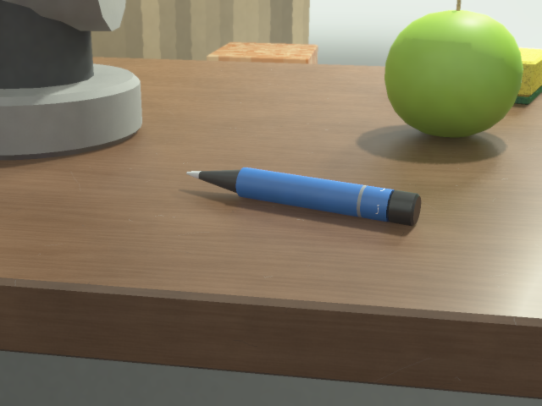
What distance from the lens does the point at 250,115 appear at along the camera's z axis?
0.504m

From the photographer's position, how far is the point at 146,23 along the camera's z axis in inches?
178.95

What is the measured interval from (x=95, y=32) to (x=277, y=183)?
4.198 m

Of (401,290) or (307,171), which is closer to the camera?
(401,290)

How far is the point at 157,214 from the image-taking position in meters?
0.311

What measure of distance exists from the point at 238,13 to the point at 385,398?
13.718 feet

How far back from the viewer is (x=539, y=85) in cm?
57.9

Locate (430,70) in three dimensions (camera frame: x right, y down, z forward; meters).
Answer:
(0.093, -0.077, 0.408)

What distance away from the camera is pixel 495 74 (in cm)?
40.6

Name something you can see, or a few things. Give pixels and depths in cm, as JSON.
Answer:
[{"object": "marker", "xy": [318, 194], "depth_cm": 31.0}]

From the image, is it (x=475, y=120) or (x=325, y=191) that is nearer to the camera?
(x=325, y=191)

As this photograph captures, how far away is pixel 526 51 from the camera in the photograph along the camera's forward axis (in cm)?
60.1

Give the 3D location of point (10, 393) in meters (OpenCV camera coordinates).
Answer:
(-0.550, 0.404, 1.490)

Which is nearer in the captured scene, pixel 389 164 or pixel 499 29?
pixel 389 164

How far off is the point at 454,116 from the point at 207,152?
14.7 cm

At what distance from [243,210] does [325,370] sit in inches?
3.89

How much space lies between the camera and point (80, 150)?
0.400 meters

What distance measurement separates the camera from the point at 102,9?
39.5cm
